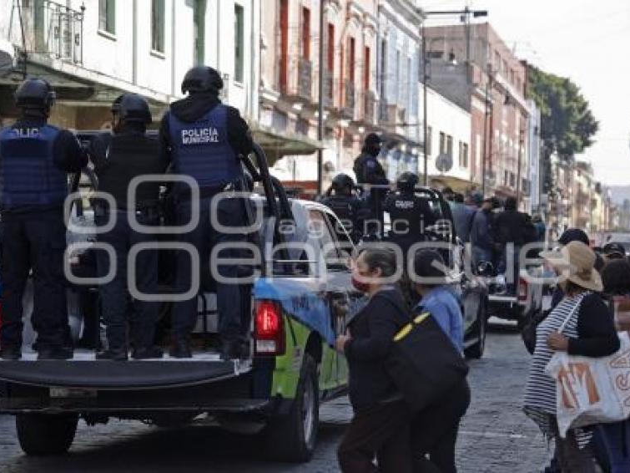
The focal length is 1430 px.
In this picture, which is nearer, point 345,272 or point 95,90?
point 345,272

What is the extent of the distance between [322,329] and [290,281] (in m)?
0.62

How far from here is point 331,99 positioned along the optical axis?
4082cm

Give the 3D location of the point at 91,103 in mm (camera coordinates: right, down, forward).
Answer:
(-3689, -2196, 23493)

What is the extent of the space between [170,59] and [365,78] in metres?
17.8

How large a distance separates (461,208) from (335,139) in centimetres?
2063

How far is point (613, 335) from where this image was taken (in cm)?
774

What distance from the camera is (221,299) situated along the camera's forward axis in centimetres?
910

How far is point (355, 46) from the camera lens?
145 ft

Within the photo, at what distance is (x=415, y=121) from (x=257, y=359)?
4609 cm

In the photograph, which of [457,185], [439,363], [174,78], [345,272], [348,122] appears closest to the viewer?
[439,363]

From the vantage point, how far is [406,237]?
15.1 m

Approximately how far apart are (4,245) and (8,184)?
403mm

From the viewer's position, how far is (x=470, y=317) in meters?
16.7

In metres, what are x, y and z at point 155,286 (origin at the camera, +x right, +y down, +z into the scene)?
(-1.04, 0.32, 9.32)

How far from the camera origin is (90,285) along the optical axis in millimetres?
9484

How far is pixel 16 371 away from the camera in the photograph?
29.6 feet

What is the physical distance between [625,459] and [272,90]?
27.3m

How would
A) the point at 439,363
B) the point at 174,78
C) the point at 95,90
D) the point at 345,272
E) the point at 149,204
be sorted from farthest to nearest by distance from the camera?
the point at 174,78
the point at 95,90
the point at 345,272
the point at 149,204
the point at 439,363

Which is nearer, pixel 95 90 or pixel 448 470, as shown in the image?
pixel 448 470

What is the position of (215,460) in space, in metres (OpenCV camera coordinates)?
(-0.69, 1.55, 9.86)

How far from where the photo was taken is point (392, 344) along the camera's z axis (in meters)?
7.12

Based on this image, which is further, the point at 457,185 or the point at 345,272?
the point at 457,185
